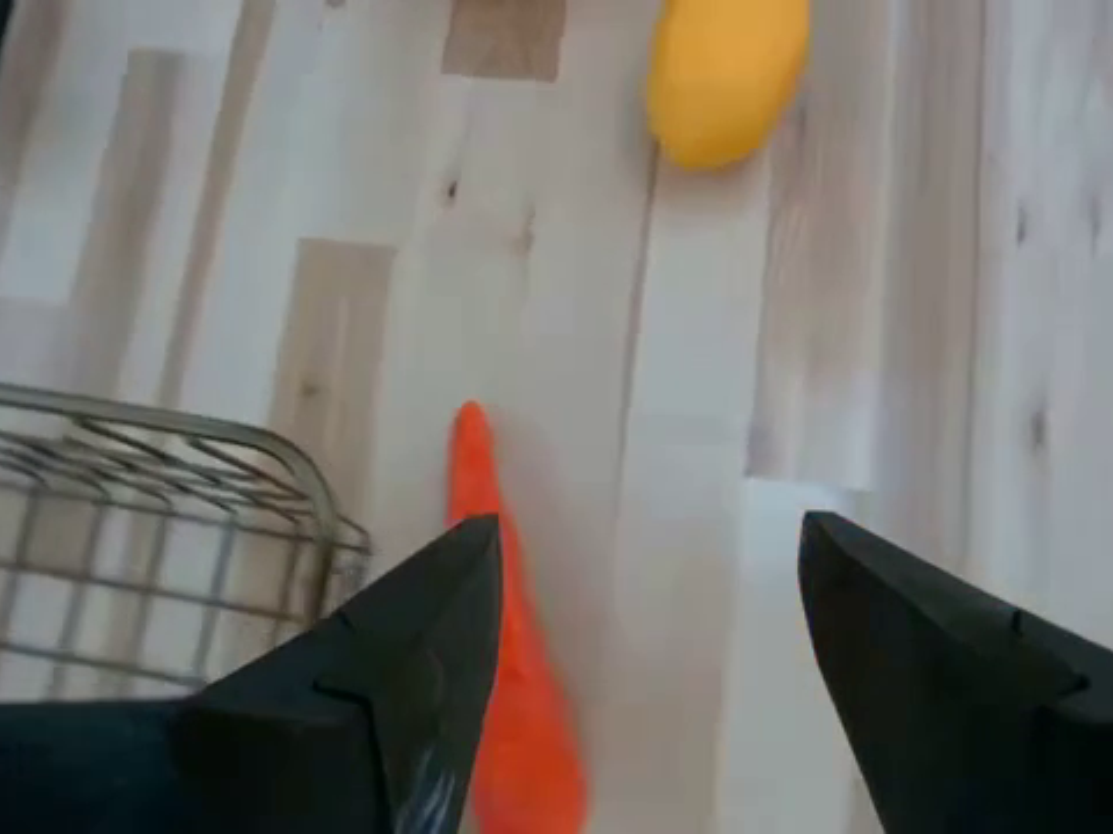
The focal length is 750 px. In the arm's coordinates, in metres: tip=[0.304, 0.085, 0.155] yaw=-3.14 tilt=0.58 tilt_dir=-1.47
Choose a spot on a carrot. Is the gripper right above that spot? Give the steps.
Carrot: pixel (529, 788)
Going straight down, the gripper lands at: (642, 573)
Offset right in the image ≈ -0.034 m
Offset up in the image ≈ -0.064 m
Image right, in the arm's axes = (cos(yaw), sin(yaw)) = (cos(-3.14), sin(-3.14)) = (-1.000, -0.002)
Image up, in the arm's axes = (-sin(yaw), cos(yaw)) = (0.002, -1.000)
Move = offset right * image right + offset up * image up = -0.034 * (-1.000, -0.002) + (-0.064) * (0.002, -1.000) = (0.034, 0.064) m
Target = tip + move = (0.304, 0.085) + (0.034, 0.064) = (0.338, 0.149) m
Length of the move = sqrt(0.034^2 + 0.064^2) = 0.072 m
Lined up (within 0.02 m)? 0.072 >= 0.02, so no
